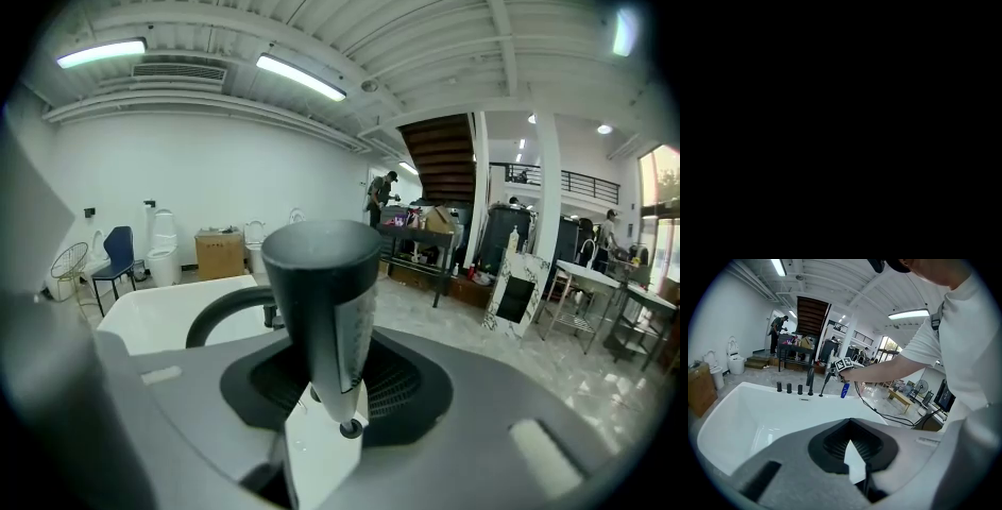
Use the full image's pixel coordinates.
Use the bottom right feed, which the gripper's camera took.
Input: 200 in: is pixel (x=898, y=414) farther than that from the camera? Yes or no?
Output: No
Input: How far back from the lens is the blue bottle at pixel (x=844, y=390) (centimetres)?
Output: 78.6 cm
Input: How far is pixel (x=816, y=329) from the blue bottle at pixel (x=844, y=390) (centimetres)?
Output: 429.0 cm
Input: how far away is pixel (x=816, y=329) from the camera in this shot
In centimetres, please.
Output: 335.7 cm
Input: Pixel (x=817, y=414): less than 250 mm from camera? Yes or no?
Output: No
